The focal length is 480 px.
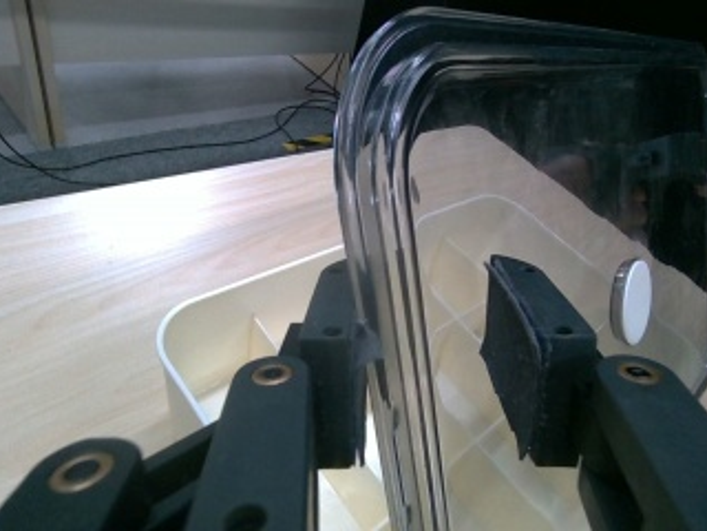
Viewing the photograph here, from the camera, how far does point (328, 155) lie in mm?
507

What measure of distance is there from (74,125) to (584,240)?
165.7 cm

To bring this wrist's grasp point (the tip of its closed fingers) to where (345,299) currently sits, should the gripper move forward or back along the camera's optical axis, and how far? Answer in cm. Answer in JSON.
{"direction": "back", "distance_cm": 2.3}

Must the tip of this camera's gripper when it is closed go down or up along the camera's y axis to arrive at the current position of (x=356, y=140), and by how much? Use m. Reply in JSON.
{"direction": "up", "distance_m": 0.029}

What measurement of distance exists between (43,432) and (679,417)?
0.29m

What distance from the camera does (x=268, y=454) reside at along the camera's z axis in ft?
0.18

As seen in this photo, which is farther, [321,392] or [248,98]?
[248,98]

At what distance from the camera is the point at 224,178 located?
17.18 inches

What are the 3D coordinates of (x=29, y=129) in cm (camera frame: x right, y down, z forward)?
(-88.7, -37.4, 136.4)

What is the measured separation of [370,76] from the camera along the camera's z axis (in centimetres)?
8.6

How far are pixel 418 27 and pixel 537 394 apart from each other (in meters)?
0.07

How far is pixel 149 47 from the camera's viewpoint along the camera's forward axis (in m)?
1.41

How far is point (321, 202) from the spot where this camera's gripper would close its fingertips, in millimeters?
345

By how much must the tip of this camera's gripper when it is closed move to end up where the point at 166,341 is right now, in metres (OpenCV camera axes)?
(-0.101, 0.027, 0.111)

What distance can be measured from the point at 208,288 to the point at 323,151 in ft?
0.74

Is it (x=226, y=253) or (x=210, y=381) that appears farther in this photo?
(x=226, y=253)

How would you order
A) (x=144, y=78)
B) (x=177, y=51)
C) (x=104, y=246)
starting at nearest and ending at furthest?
(x=104, y=246), (x=177, y=51), (x=144, y=78)

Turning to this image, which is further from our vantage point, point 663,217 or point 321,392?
point 663,217

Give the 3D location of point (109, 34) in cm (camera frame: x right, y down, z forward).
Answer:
(-64.8, -61.5, 131.0)

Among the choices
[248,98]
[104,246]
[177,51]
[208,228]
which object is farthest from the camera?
[248,98]

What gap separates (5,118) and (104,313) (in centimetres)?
144.3

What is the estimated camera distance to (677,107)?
0.858ft

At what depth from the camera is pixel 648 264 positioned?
0.25 m

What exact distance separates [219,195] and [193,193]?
2.1cm

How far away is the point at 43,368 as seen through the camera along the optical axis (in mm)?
275

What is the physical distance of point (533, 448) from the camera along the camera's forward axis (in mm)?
78

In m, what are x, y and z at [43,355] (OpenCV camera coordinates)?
(-0.175, 0.051, 0.281)
